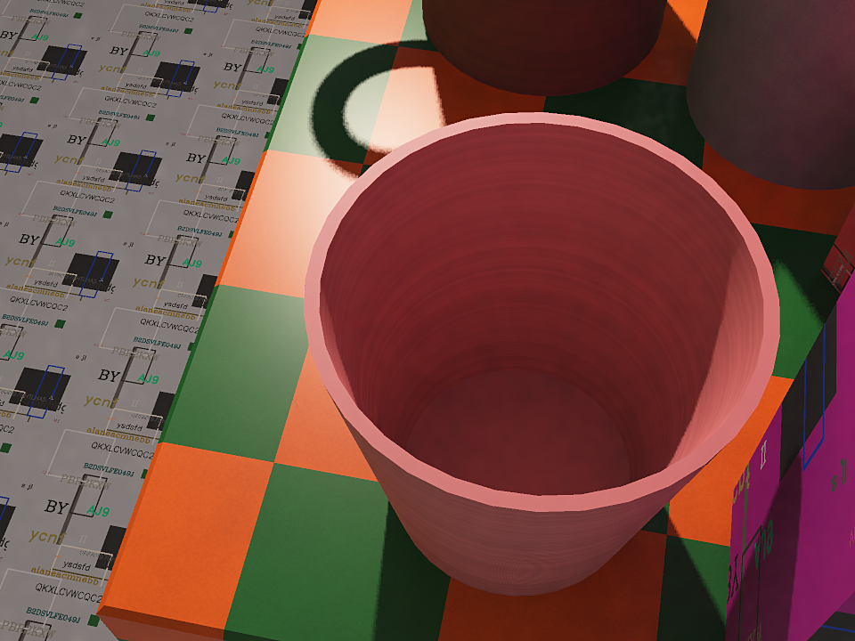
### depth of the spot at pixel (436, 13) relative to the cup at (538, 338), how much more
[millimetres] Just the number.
66

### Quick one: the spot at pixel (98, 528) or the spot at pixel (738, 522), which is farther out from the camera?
spot at pixel (98, 528)

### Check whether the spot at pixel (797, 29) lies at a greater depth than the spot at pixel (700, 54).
no

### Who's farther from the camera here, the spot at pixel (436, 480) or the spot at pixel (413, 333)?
spot at pixel (413, 333)

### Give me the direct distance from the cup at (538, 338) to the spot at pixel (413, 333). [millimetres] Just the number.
37

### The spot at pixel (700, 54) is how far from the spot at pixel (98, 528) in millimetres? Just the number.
1011

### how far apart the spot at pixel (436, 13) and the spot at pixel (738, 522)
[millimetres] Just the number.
185

